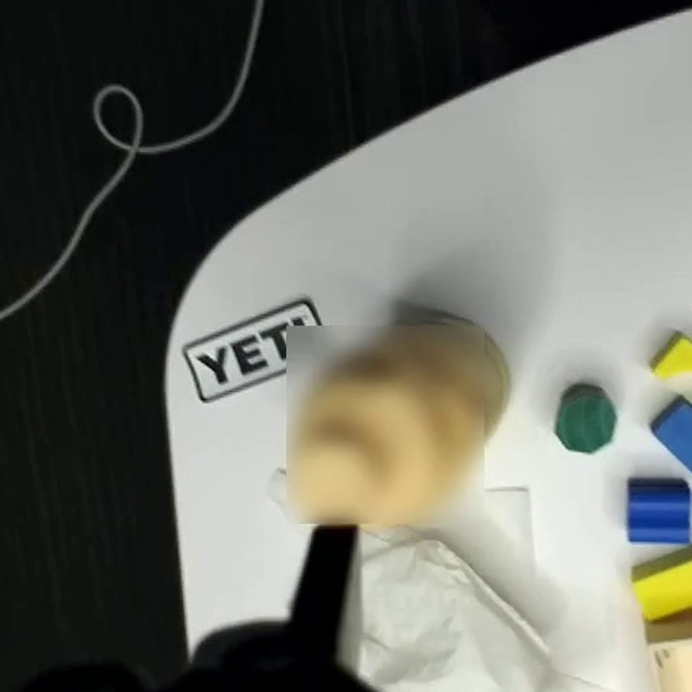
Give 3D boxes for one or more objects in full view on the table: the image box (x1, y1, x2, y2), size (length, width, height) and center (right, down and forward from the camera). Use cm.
blue block: [627, 479, 692, 545]; [3.9, 3.3, 3.0]; [20.4, 10.5, 62.8] cm

